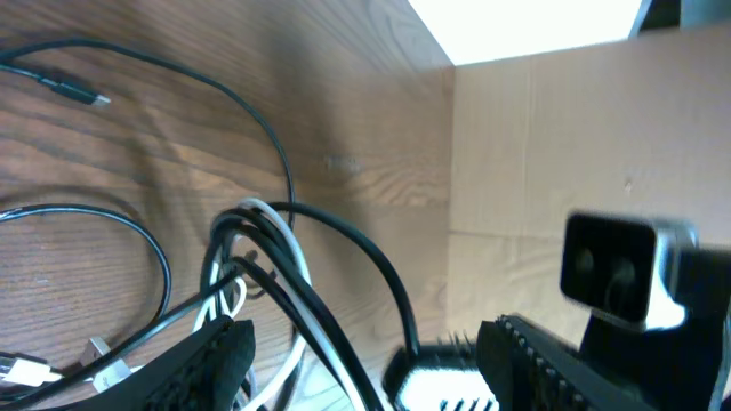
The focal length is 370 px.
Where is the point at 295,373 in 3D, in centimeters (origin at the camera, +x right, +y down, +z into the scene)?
(-7.7, 17.8, 39.1)

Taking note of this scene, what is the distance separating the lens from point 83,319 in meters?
0.21

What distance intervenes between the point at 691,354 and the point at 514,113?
78.3 cm

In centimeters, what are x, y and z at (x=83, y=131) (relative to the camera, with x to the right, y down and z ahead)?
(-16.2, -4.2, 21.0)

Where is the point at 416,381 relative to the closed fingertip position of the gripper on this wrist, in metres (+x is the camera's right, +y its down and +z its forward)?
(0.016, 0.021, 0.019)

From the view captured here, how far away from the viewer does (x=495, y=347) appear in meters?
0.10

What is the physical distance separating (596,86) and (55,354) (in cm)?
91.3

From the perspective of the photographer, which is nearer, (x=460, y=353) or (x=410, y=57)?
(x=460, y=353)

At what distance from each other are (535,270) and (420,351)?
30.62 inches

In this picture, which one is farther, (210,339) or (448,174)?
(448,174)

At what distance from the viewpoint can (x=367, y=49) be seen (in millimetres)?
512

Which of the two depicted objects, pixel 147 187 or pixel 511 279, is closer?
pixel 147 187

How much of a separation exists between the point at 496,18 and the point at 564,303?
23.31 inches

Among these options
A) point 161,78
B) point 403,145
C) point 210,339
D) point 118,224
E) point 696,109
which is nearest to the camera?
point 210,339

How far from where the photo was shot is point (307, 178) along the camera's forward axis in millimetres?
401

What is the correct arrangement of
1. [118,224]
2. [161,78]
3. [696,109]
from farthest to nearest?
[696,109], [161,78], [118,224]

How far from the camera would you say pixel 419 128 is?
0.71 metres

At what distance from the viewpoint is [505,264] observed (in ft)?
2.77

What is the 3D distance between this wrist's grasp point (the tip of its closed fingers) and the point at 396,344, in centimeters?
58.7

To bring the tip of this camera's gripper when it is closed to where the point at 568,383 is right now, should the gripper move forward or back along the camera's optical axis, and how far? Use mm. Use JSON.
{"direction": "back", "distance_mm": 27}

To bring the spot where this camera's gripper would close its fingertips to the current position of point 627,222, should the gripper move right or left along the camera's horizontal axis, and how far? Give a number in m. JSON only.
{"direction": "right", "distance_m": 0.101}

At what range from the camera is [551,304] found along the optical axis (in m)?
0.80

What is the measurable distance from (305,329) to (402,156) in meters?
0.54

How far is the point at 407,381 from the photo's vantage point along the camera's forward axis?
11.4 centimetres

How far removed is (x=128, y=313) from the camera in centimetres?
23.6

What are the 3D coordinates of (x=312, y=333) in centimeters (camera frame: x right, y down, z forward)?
(-1.7, 3.8, 11.0)

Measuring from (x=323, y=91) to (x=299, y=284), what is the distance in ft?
1.13
